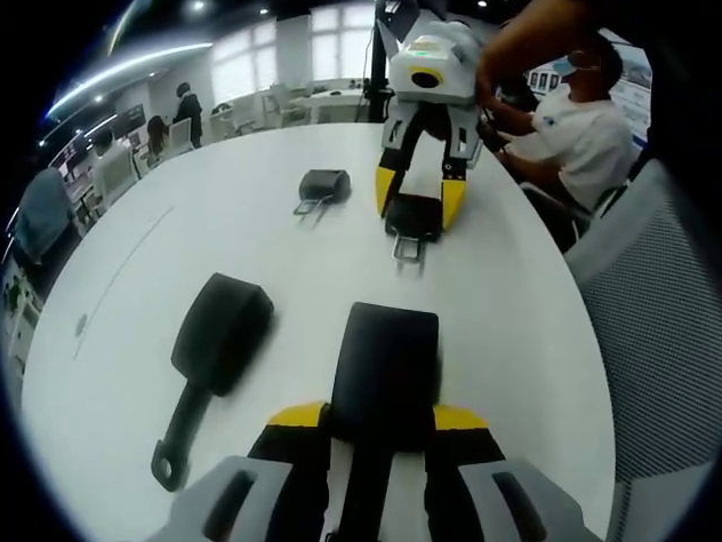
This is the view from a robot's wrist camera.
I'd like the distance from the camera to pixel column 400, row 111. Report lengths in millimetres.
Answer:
about 213 mm
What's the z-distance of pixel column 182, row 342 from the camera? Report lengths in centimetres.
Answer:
about 11.9 cm
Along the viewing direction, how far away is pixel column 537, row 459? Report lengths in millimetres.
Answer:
about 82 mm
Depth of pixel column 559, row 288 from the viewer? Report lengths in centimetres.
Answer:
about 17.4 cm
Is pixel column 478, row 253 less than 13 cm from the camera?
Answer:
no
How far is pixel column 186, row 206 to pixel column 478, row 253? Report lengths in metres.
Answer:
about 0.406 m
